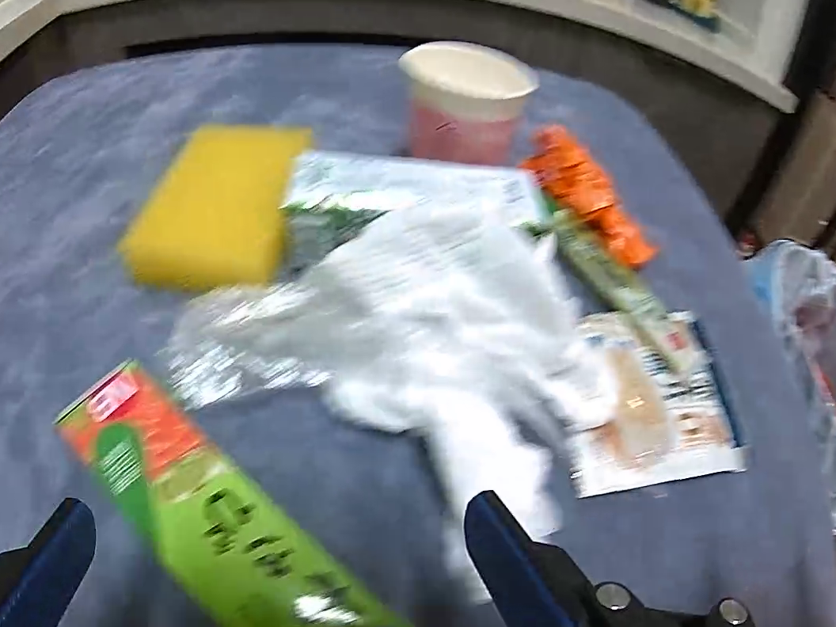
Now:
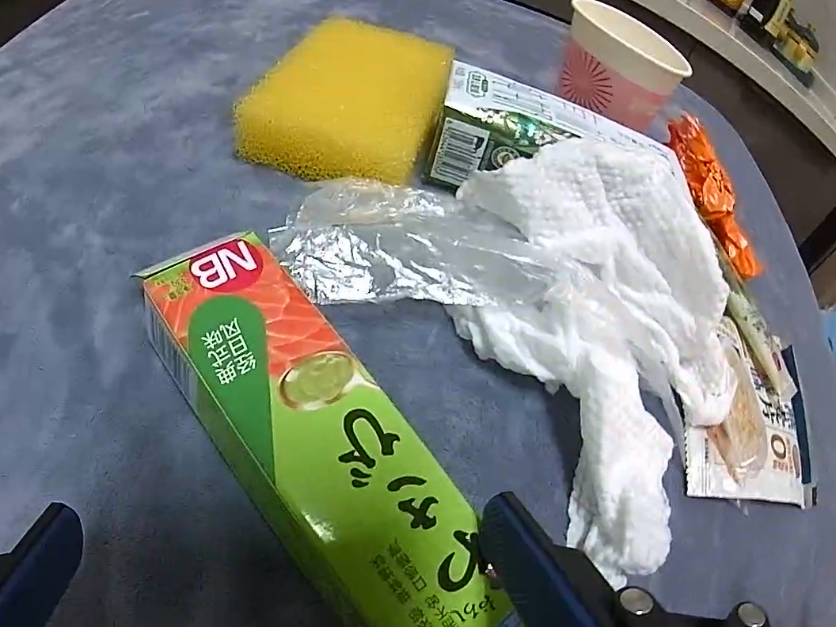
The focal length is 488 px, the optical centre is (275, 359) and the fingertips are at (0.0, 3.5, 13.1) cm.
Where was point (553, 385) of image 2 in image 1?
[414, 432]
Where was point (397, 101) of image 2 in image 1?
[253, 206]
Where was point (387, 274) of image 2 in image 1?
[252, 370]
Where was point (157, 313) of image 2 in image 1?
[72, 446]
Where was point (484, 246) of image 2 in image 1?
[327, 329]
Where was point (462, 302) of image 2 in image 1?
[315, 380]
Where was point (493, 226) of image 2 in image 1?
[337, 307]
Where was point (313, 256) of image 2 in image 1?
[190, 368]
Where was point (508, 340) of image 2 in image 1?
[360, 404]
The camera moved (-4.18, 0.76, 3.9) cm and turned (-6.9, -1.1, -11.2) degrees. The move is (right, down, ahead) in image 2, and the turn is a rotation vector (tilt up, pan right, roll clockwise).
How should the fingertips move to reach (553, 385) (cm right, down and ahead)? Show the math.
Same point in image 1: (414, 432)
Lens distortion: too large to triangulate
Estimated depth ≈ 15.0 cm
Right of the camera ≈ 9.7 cm
Down from the camera ≈ 0.9 cm
From the fingertips = (right, down, depth) - fingertips = (9.7, 0.9, 15.0) - (0.0, 3.5, 13.1) = (9.7, -2.6, 1.9) cm
Would the fingertips close on that exact spot? no
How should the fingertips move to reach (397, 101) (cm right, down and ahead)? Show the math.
Same point in image 1: (253, 206)
Lens distortion: too large to triangulate
Estimated depth ≈ 18.7 cm
Right of the camera ≈ 5.3 cm
Down from the camera ≈ -11.3 cm
From the fingertips = (right, down, depth) - fingertips = (5.3, -11.3, 18.7) - (0.0, 3.5, 13.1) = (5.3, -14.8, 5.6) cm
Would the fingertips close on that exact spot? no
